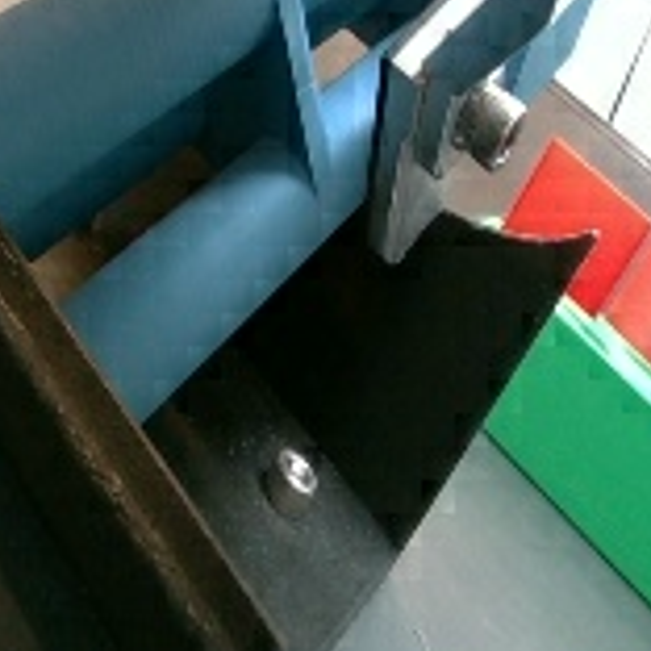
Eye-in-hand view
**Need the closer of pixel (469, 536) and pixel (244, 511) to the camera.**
Pixel (244, 511), by the look of it.

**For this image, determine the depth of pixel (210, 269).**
The camera is 9.6 centimetres from pixel (210, 269).

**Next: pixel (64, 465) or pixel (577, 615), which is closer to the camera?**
Going with pixel (64, 465).

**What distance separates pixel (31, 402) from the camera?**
The depth is 6.8 centimetres.

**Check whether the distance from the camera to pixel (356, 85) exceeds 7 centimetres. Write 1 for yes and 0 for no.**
1

